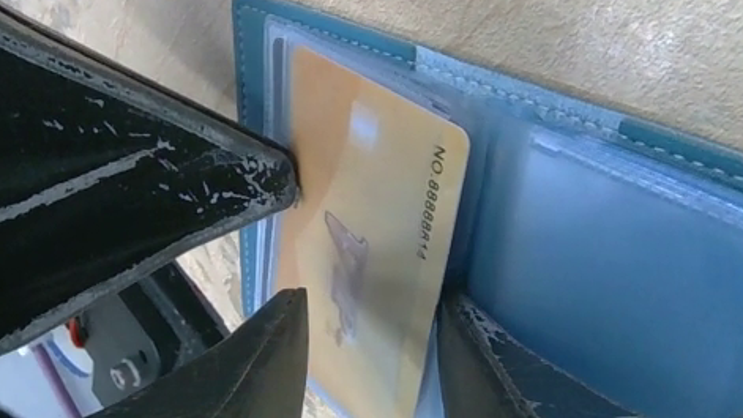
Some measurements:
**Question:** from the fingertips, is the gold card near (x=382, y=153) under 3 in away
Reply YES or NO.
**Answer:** YES

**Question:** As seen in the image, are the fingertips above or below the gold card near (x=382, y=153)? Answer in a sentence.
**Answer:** In the image, the fingertips are below the gold card near (x=382, y=153).

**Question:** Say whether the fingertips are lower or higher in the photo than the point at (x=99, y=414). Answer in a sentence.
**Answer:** The fingertips are higher in the photo.

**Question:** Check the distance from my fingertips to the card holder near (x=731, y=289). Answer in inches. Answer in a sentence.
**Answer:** From the end effector fingertips to the card holder near (x=731, y=289) it is 2.8 in.

